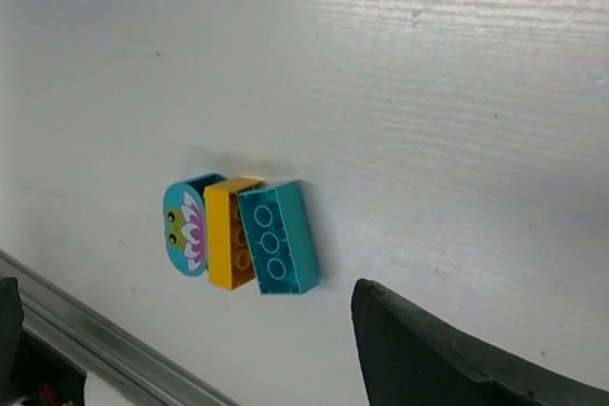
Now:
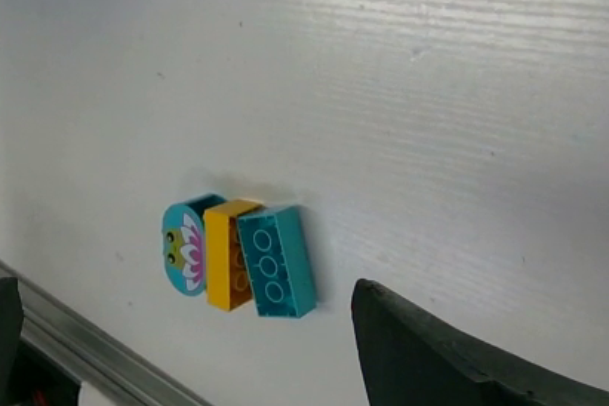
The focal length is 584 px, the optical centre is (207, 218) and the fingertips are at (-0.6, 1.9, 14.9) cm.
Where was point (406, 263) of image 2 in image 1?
[409, 234]
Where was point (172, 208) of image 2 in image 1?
[172, 187]
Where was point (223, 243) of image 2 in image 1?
[223, 221]
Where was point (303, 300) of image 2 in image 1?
[305, 276]
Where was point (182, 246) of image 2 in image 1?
[183, 226]
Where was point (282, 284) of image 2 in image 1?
[285, 261]
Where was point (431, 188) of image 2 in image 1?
[434, 156]
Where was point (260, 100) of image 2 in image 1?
[258, 75]
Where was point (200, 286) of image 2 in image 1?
[202, 266]
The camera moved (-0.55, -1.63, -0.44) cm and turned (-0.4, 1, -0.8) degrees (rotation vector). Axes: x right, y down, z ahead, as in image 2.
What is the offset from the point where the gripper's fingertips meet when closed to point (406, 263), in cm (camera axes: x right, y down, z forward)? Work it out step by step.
In image 1: (409, 234)
Lens distortion: small
With the camera's turn undone = (409, 234) rotated by (0.4, -1, 0.8) degrees = (397, 233)
Shift in y = 233 − 263 = -30 px
Pixels from centre = 233 − 218 = 15 px
Depth = (focal length × move down − pixels from centre × move ahead) / shift = (584 × (-1.63) − 15 × (-0.44)) / (-30) = (-951.92 − (-6.6)) / (-30) = -945.32 / (-30) = 31.5 cm
Right of the camera = (x − centre x) × depth / focal length = (406 − 207) × 31.5 / 584 = 10.7 cm
Down from the camera = (y − centre y) × depth / focal length = (263 − 218) × 31.5 / 584 = 2.4 cm
From the fingertips = (right, down, depth) − fingertips = (10.7, 2.4, 31.5) − (-0.6, 1.9, 14.9) = (11.3, 0.5, 16.6) cm
Between the fingers? no
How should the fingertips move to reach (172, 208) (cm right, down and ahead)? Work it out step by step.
In image 1: (172, 187)
Lens distortion: small
With the camera's turn undone = (172, 187) rotated by (0.4, -1, 0.8) degrees = (162, 182)
Shift in y = 182 − 208 = -26 px
Pixels from centre = 182 − 218 = -36 px
Depth = (focal length × move down − pixels from centre × move ahead) / shift = (584 × (-1.63) − (-36) × (-0.44)) / (-26) = (-951.92 − 15.84) / (-26) = -967.76 / (-26) = 37.2 cm
Right of the camera = (x − centre x) × depth / focal length = (172 − 207) × 37.2 / 584 = -2.2 cm
Down from the camera = (y − centre y) × depth / focal length = (208 − 218) × 37.2 / 584 = -0.6 cm
From the fingertips = (right, down, depth) − fingertips = (-2.2, -0.6, 37.2) − (-0.6, 1.9, 14.9) = (-1.6, -2.5, 22.3) cm
Between the fingers? no
